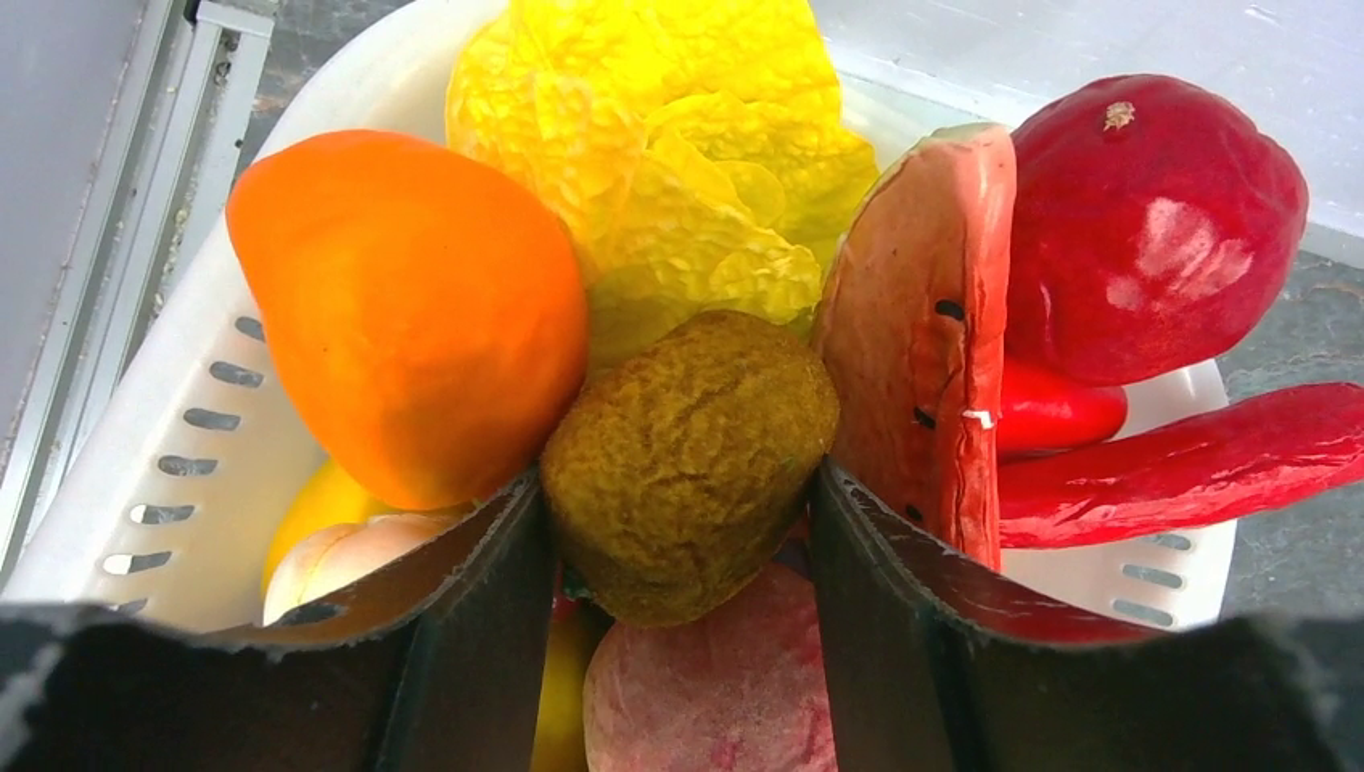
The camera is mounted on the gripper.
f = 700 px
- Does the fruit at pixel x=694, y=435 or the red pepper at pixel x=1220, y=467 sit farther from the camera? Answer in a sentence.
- Given the fruit at pixel x=694, y=435 and the red pepper at pixel x=1220, y=467, the farther one from the lens is the red pepper.
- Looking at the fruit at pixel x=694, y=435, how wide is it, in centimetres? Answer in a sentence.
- The physical width of the fruit at pixel x=694, y=435 comes out to 5.9 centimetres.
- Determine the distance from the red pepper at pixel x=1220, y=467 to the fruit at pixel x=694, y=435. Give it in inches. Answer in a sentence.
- In the real scene, the red pepper at pixel x=1220, y=467 and the fruit at pixel x=694, y=435 are separated by 6.2 inches, point to point.
